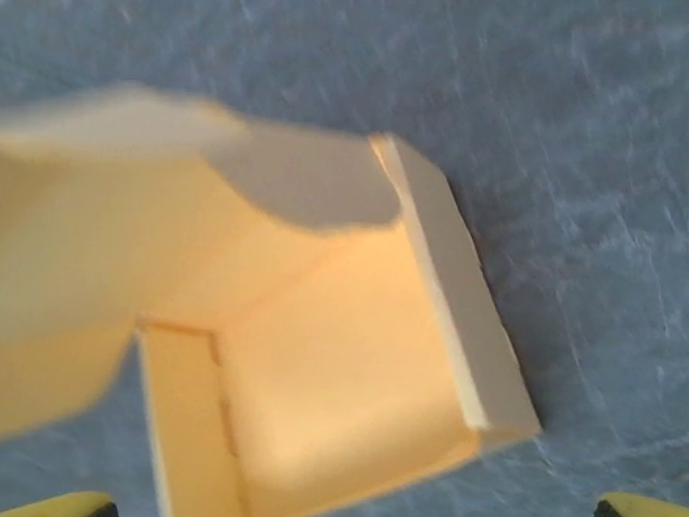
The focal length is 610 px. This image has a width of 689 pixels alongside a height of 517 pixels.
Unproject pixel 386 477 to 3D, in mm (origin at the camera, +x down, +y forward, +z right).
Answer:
(82, 224, 16)

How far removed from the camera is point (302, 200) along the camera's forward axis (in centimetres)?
16.1

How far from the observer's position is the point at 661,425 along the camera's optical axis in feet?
0.56

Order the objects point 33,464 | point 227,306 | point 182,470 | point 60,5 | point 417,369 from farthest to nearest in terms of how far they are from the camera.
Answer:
point 60,5 > point 33,464 > point 227,306 > point 182,470 > point 417,369

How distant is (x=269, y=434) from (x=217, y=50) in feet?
0.72

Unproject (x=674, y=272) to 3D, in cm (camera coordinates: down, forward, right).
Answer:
(0.4, 17.7, 9.7)

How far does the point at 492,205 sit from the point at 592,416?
0.08 metres

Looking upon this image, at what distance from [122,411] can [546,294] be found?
258 millimetres

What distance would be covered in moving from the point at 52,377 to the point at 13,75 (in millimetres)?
431

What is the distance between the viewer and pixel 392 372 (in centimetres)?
23.2

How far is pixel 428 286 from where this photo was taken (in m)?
0.18

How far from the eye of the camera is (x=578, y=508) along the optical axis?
18.1 cm

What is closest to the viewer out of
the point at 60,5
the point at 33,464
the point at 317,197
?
the point at 317,197

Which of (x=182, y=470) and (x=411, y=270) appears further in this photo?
(x=182, y=470)

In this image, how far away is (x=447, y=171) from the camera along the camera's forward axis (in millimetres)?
236

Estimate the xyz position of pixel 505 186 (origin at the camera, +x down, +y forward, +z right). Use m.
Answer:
(-0.025, 0.219, 0.057)

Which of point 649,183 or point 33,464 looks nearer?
point 649,183

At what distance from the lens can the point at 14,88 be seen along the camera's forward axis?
21.99 inches

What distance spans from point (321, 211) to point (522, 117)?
97 millimetres

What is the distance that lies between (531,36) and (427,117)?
0.05 m

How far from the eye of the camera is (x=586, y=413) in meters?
0.18

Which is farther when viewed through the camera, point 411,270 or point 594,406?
point 411,270

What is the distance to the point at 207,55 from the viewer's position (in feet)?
1.19
